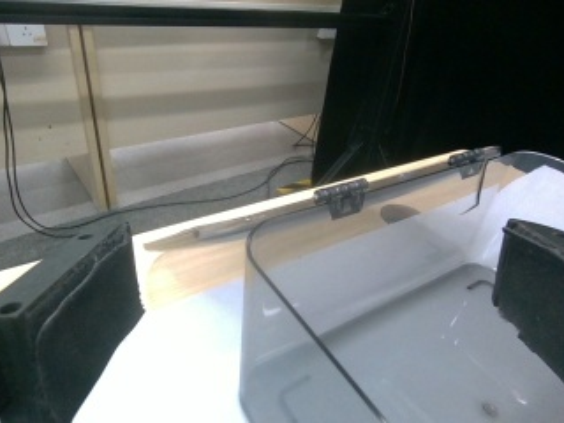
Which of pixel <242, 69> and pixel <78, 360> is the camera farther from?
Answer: pixel <242, 69>
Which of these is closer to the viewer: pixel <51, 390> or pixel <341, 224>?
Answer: pixel <51, 390>
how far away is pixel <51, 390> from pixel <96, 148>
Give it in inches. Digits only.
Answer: 53.7
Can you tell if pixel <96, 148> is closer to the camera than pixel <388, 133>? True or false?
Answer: True.
